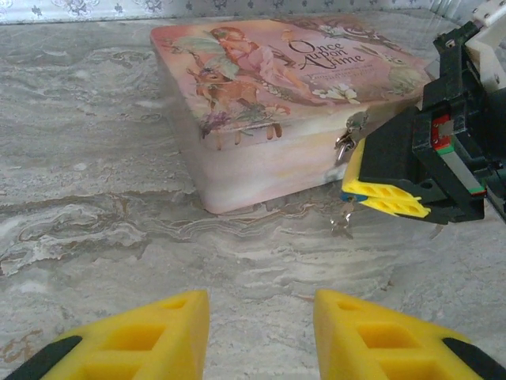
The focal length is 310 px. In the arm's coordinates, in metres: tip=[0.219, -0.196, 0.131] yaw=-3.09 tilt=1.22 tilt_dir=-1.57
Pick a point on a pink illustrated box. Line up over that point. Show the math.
Pink illustrated box: at (262, 94)
Spot straight below the gripper: below the picture
Gap right in the picture ≈ 0.005 m
Gap up in the picture ≈ 0.175 m
Picture right, in the arm's axes = (cos(yaw), sin(yaw)) = (cos(-3.09), sin(-3.09)) = (-0.999, -0.052)
Picture up, in the arm's axes = (-sin(yaw), cos(yaw)) = (0.052, -0.999)
Move = gap right · picture right + gap up · picture up = 0.005 · (-0.999, -0.052) + 0.175 · (0.052, -0.999) = (0.004, -0.175) m
Target = tip + move = (0.219, -0.196) + (0.004, -0.175) = (0.223, -0.371) m
Distance to move = √(0.004² + (-0.175)²) = 0.175 m
Lined up before moving (within 0.02 m)? 0.175 ≥ 0.02, so no
